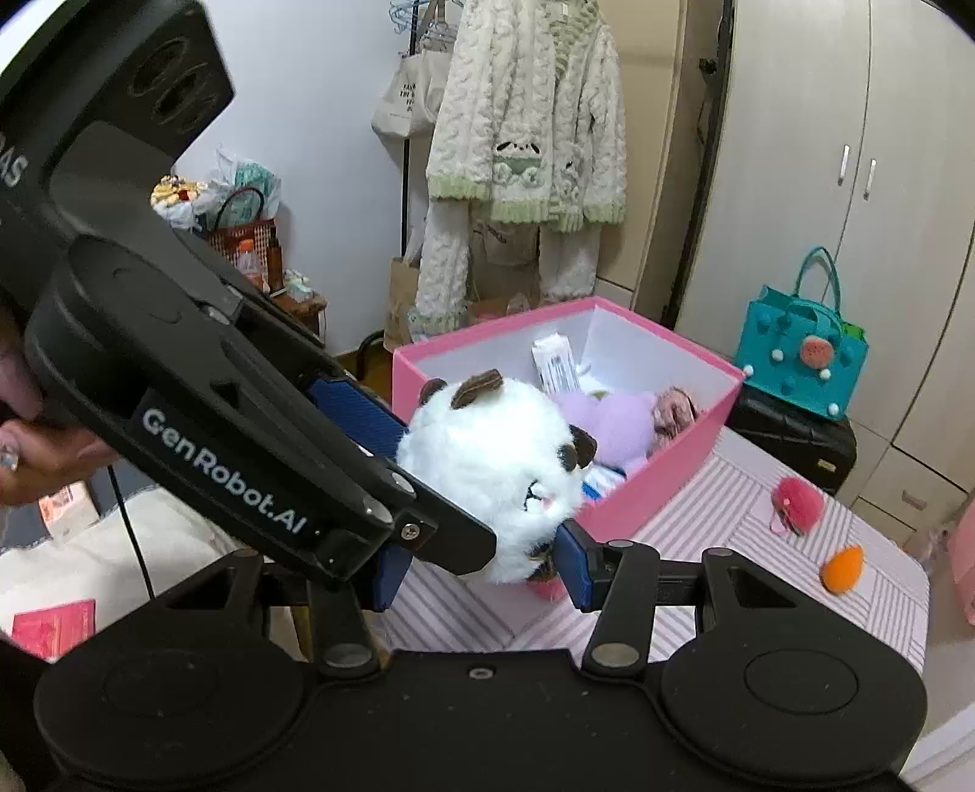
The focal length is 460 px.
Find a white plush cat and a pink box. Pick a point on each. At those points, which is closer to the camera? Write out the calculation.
White plush cat: at (489, 441), depth ≈ 13.6 cm
Pink box: at (627, 353), depth ≈ 50.7 cm
Compare the depths: 13.6 < 50.7
Answer: white plush cat
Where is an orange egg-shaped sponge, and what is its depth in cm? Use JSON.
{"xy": [841, 573], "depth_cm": 30.3}
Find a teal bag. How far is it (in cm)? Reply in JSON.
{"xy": [800, 353], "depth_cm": 76.9}
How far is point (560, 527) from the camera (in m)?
0.14
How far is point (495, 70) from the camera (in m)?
0.73
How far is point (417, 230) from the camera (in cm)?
144.4
